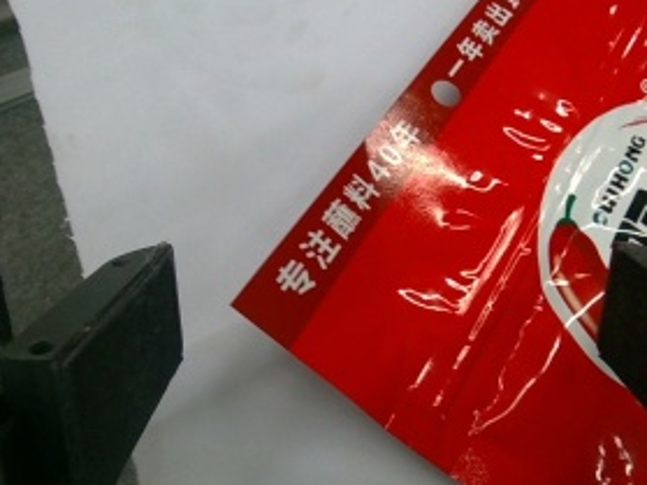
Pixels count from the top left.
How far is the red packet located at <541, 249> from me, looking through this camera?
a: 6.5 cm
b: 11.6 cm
b

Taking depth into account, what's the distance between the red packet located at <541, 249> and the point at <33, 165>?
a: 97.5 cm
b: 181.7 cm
a

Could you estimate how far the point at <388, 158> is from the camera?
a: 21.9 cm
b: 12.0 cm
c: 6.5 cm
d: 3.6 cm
b

